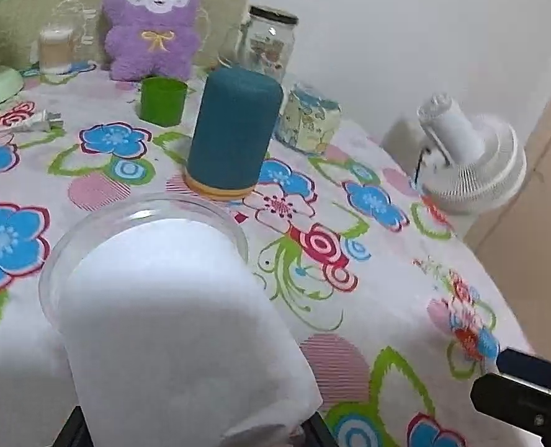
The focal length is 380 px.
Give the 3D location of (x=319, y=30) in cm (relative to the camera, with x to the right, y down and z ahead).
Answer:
(10.2, -38.4, 68.5)

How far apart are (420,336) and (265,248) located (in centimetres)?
14.6

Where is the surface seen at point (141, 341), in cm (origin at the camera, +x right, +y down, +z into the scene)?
(-3.1, 2.7, 8.3)

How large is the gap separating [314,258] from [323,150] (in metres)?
0.198

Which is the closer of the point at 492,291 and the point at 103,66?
the point at 492,291

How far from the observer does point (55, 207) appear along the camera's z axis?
10.56 inches

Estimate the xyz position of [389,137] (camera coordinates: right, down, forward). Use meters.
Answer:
(0.299, -0.233, 0.952)

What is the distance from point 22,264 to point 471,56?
3.512 ft

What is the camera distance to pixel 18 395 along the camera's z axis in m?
0.152

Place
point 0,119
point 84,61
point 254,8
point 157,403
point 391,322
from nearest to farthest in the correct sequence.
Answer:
point 157,403 < point 391,322 < point 0,119 < point 254,8 < point 84,61

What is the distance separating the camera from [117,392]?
3.08 inches

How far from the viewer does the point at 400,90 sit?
0.858 meters

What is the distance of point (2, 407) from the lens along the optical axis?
14.4 cm

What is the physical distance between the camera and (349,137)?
0.563 metres

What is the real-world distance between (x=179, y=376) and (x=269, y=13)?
1.764 feet

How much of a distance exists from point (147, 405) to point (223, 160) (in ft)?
0.835

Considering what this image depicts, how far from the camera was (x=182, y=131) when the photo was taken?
0.416 m

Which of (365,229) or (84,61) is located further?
(84,61)

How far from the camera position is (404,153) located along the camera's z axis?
100.9cm

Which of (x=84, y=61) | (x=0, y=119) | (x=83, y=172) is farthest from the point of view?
(x=84, y=61)

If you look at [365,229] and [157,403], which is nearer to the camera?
[157,403]

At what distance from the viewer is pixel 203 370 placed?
79 millimetres

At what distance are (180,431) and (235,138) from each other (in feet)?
0.838
